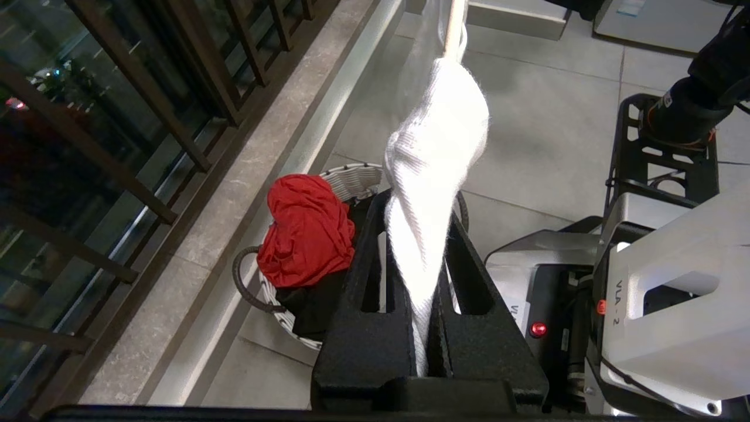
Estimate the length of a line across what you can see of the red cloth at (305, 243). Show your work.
Real size: about 20.3 cm
Edges: (303, 285), (309, 175)
Size in the image = sqrt((309 - 303)^2 + (285 - 175)^2) = 110 px
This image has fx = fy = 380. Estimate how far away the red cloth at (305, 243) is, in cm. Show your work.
Distance from the camera = focal length * real size / size in the image = 380 * 20.3 / 110 = 70.1 cm
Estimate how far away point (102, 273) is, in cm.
65.7
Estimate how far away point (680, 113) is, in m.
0.564
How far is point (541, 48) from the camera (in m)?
1.384
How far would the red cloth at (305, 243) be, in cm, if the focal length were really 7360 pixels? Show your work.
Distance from the camera = focal length * real size / size in the image = 7360 * 20.3 / 110 = 1358.3 cm
